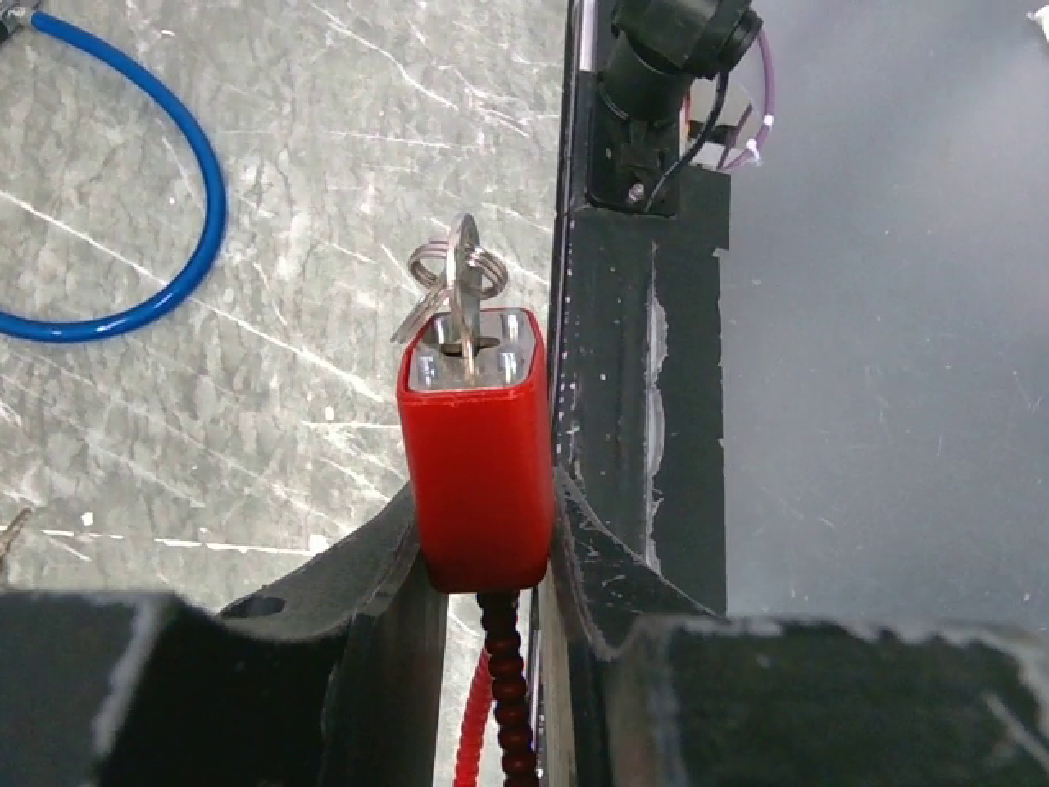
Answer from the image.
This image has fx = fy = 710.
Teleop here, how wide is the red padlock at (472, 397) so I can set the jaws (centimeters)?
2 centimeters.

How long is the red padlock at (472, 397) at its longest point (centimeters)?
3 centimeters.

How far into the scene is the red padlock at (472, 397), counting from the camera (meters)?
0.08 meters.

